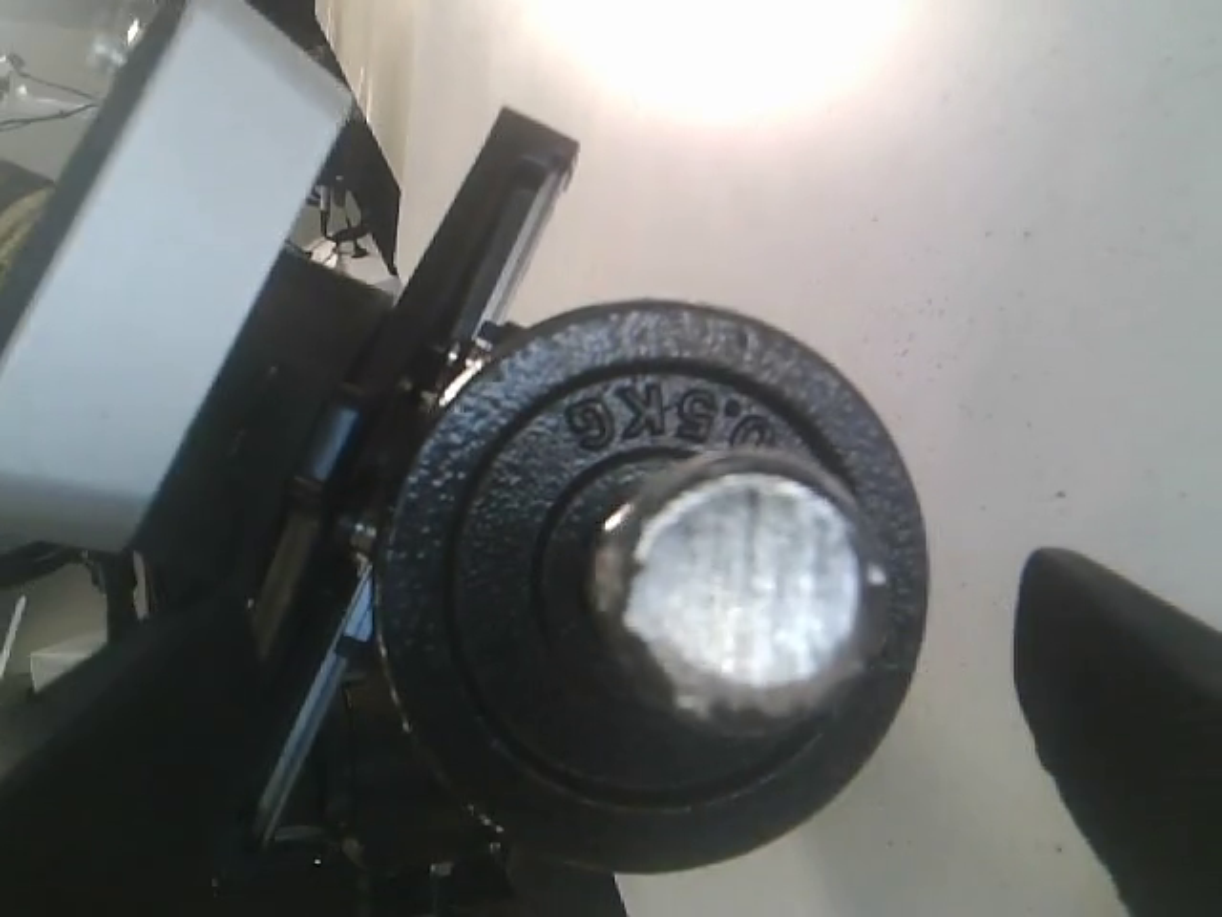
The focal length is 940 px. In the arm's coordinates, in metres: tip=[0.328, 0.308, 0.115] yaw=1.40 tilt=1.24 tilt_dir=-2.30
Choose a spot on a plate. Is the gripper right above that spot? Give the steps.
Plate: pixel (516, 535)
Where the gripper would land: (1208, 662)
Error right in the image ≈ 0.013 m, after correcting for the viewing angle (in raw pixels, the point is left of the landing spot)
Error up in the image ≈ 0.018 m
Image right, in the arm's axes = (cos(yaw), sin(yaw)) = (cos(1.40), sin(1.40)) = (0.170, 0.985)
Image up, in the arm's axes = (-sin(yaw), cos(yaw)) = (-0.985, 0.170)
Move = error right * image right + error up * image up = 0.013 * (0.170, 0.985) + 0.018 * (-0.985, 0.170) = (-0.016, 0.016) m
Goal = tip + move = (0.328, 0.308) + (-0.016, 0.016) = (0.312, 0.324) m
Length of the move = sqrt((-0.016)^2 + 0.016^2) = 0.023 m
Lined up (within 0.02 m)? 0.023 >= 0.02, so no
